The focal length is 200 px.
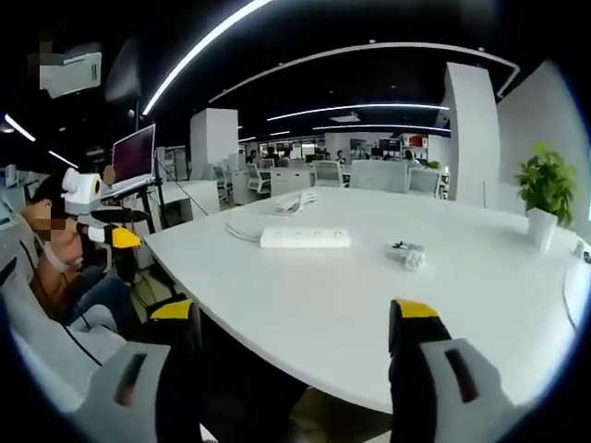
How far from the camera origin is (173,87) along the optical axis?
2747 mm

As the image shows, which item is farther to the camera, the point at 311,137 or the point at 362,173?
the point at 311,137

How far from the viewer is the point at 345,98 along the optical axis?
395.2 centimetres

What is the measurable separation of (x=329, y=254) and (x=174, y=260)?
13.88 inches

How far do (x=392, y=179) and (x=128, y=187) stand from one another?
155.8cm

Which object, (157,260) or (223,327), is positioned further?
(157,260)

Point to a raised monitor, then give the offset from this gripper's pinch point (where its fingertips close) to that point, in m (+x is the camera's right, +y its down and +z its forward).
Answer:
[134,155], offset (-0.734, -0.349, 0.498)

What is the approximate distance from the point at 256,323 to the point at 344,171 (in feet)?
9.422

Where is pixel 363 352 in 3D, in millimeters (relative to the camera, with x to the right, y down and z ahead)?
(76, 145, 170)

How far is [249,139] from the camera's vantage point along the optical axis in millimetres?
5472

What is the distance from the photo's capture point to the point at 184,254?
41.8 centimetres

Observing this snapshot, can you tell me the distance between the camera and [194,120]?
4.295 meters

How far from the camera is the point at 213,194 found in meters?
2.258

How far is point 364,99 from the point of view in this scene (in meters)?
3.835

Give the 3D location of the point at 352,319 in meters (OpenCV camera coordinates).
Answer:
(0.075, 0.129, 0.222)

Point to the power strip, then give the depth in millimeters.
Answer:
(304,238), 437 millimeters

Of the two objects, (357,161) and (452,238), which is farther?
(357,161)

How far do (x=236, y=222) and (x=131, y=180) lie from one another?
56.7 centimetres

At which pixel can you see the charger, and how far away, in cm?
(404, 254), 34.2 cm

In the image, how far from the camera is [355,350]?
0.175m
